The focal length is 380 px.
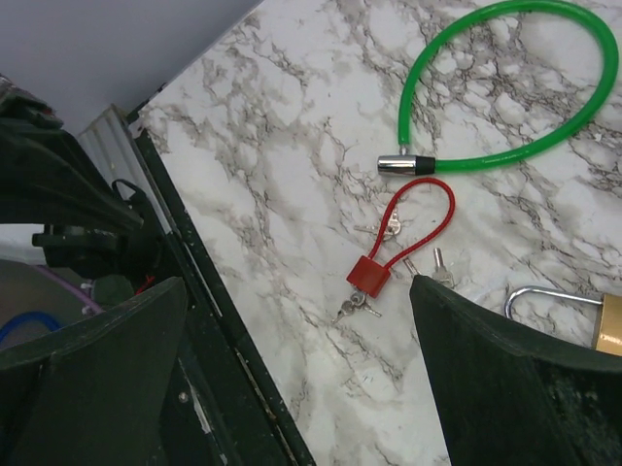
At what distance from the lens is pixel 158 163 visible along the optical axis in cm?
55.7

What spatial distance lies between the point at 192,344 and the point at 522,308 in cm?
35.2

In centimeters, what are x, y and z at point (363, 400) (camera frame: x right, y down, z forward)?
(4.8, 15.8, 36.3)

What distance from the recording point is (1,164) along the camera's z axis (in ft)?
0.566

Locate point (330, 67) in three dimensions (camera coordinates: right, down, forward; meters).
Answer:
(0.022, -0.216, 0.489)

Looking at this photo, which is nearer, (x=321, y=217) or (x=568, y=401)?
(x=568, y=401)

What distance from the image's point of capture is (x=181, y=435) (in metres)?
0.417

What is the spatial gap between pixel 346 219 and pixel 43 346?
356mm

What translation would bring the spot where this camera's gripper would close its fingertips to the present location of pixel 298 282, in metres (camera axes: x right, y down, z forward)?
(-0.010, 0.033, 0.272)

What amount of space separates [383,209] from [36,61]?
1.698ft

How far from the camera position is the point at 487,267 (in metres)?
0.357

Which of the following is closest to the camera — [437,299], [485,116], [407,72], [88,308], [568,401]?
[568,401]

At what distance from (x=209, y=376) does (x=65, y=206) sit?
27.1 centimetres

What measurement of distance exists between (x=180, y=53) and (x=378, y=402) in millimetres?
591

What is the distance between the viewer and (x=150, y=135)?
578mm

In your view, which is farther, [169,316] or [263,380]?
[263,380]

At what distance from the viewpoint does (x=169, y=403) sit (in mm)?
433

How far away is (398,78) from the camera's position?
449 mm

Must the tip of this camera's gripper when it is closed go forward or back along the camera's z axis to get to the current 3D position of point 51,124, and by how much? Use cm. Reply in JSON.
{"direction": "forward", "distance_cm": 8.1}

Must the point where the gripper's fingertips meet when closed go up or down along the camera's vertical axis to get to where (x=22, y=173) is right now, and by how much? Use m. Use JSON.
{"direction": "up", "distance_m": 0.051}

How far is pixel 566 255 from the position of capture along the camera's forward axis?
336 mm

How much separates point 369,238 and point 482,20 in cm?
28.3

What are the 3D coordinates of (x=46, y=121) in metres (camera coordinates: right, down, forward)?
(-0.157, -0.066, 0.221)

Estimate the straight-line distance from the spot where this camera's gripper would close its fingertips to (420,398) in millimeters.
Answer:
258

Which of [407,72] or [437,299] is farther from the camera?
[407,72]

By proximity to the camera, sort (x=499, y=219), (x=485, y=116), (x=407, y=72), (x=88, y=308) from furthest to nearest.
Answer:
1. (x=88, y=308)
2. (x=407, y=72)
3. (x=485, y=116)
4. (x=499, y=219)

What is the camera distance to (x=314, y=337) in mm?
398
